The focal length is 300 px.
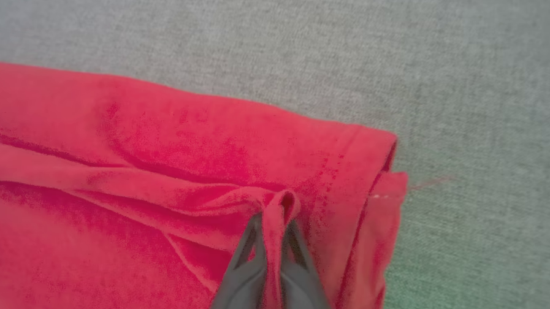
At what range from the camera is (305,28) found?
0.514ft

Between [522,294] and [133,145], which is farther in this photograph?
[133,145]

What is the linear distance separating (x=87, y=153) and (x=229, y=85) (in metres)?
0.07

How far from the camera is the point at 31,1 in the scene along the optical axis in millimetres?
216

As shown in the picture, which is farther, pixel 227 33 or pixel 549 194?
pixel 227 33

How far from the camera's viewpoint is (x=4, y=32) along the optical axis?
0.685 feet

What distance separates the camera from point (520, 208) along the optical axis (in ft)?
0.35

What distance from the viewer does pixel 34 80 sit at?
154 millimetres

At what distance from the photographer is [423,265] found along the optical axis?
10.6cm

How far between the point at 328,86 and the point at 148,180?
87mm

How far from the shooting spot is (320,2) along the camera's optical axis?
6.39 inches

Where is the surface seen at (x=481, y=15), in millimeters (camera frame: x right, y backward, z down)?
(92, -143, -62)

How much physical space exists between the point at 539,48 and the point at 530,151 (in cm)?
4.8

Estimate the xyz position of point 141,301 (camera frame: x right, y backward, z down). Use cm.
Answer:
(-5.4, -11.7, 6.0)

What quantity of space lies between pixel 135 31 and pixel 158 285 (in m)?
0.14

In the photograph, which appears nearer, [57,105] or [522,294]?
[522,294]

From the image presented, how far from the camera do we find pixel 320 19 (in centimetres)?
15.7

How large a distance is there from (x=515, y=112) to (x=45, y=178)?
198 millimetres

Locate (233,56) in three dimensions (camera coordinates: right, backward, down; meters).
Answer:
(-0.020, -0.158, -0.048)

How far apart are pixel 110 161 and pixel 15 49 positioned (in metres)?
0.14

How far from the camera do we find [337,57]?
0.479ft
